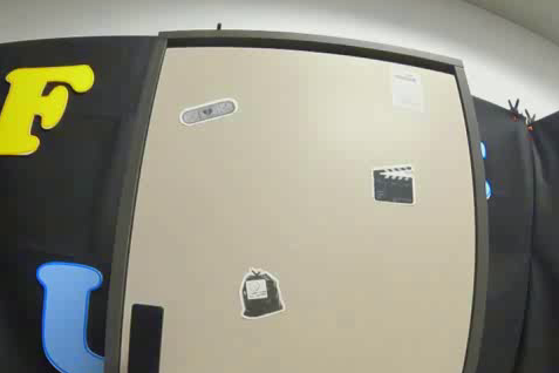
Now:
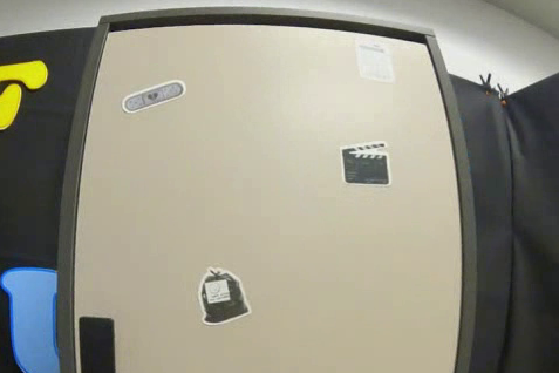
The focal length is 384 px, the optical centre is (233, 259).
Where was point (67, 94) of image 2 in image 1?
[113, 100]
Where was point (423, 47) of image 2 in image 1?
[451, 77]
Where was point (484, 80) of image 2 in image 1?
[512, 105]
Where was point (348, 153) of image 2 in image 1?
[378, 174]
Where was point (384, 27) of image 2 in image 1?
[418, 57]
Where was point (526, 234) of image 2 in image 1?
[544, 256]
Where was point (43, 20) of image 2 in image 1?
[89, 25]
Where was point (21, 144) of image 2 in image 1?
[65, 144]
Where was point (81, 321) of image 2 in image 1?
[133, 308]
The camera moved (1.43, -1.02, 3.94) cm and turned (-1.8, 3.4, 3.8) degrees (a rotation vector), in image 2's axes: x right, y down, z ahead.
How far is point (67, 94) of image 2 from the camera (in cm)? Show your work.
Same point in image 1: (113, 100)
Lens distortion: too large to triangulate
Estimated depth ≈ 70.8 cm
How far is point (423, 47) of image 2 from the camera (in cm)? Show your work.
Same point in image 1: (451, 77)
Lens distortion: too large to triangulate
Estimated depth ≈ 31.2 cm
